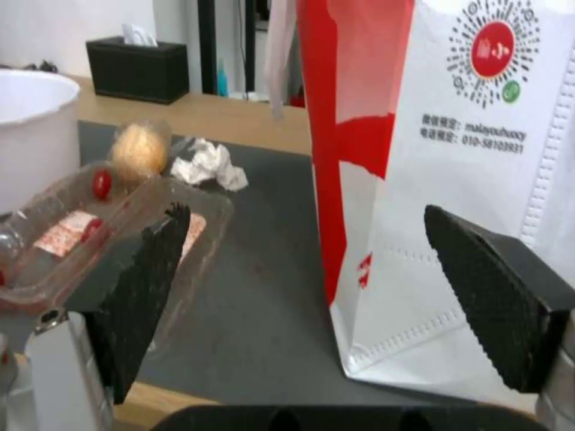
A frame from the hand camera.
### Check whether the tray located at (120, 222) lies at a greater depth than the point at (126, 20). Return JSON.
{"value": false}

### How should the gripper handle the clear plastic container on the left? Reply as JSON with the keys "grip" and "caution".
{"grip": "hold it gently by the rim", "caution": "keep it level and don't squeeze hard, as thin plastic can bend and the contents may spill"}

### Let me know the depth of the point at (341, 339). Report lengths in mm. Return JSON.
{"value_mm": 258}

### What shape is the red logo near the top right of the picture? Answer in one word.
Round

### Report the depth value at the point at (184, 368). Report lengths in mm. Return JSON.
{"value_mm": 253}

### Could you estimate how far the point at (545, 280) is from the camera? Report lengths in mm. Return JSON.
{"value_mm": 79}

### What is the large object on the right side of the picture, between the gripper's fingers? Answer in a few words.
A red and white bag

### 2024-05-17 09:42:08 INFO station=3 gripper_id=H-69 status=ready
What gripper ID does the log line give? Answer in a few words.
H-69

